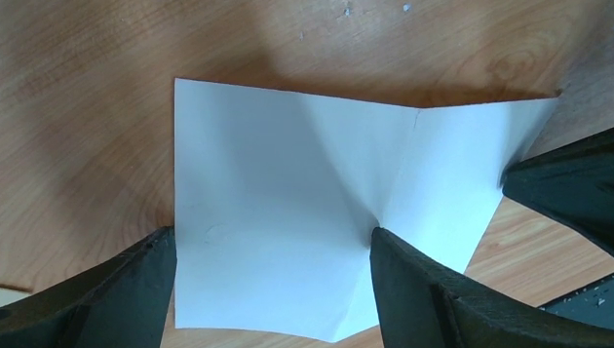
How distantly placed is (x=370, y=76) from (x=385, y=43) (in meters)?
0.011

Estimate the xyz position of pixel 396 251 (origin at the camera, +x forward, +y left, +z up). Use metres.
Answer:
(0.122, -0.025, -0.022)

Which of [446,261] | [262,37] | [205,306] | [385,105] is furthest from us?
[446,261]

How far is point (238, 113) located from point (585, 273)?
22.4 centimetres

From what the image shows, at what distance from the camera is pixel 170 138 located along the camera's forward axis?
0.420ft

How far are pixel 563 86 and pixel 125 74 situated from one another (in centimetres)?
15.2

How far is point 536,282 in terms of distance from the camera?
0.236m

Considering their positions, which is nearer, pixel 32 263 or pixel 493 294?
pixel 493 294

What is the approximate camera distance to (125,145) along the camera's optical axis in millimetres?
125

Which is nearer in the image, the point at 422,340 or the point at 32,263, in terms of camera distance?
the point at 422,340

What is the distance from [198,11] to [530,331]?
0.102m

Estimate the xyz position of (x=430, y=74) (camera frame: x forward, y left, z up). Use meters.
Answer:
(0.142, -0.040, 0.033)

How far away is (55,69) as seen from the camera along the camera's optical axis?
107 mm

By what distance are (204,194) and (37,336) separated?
8.4 centimetres

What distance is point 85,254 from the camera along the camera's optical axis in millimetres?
143

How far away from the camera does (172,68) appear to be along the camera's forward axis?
0.382 ft

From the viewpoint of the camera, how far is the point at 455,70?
14.4 centimetres

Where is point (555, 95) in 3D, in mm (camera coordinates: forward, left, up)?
(163, -91, 29)

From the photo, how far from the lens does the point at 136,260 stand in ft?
0.345

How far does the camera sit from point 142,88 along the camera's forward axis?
0.383ft

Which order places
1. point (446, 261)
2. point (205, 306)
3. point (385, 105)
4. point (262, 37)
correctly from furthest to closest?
point (446, 261), point (205, 306), point (385, 105), point (262, 37)

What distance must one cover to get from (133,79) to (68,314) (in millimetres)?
68

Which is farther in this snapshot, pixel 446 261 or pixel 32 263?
pixel 446 261
